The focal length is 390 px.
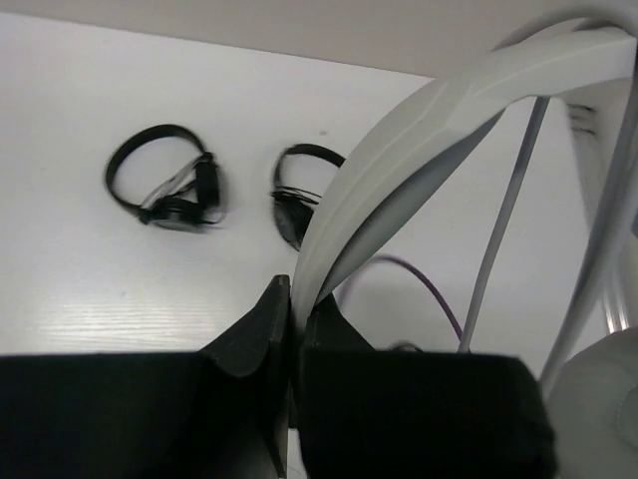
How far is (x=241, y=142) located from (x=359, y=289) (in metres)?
0.300

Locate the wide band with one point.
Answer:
(419, 131)

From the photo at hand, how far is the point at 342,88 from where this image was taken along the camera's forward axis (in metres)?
0.695

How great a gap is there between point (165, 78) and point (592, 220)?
0.822 meters

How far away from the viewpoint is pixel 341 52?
680mm

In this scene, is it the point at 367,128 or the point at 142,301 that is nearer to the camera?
the point at 142,301

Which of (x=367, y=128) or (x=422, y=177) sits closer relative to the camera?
(x=422, y=177)

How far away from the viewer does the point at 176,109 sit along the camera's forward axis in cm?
61.5

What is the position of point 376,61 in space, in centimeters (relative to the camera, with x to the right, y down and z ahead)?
(10.3, -32.7, 70.2)

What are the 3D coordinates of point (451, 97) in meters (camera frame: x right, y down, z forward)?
(0.031, -0.034, 0.091)

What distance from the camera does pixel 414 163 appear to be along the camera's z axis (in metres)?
0.094

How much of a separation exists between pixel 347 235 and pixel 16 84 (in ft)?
2.252

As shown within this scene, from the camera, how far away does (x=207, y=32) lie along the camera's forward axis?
2.083 feet

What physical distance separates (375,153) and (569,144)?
0.871m

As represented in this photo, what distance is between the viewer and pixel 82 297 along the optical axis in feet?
1.710

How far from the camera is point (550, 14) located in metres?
0.580

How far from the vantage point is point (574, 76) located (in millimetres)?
86

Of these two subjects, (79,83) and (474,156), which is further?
(474,156)
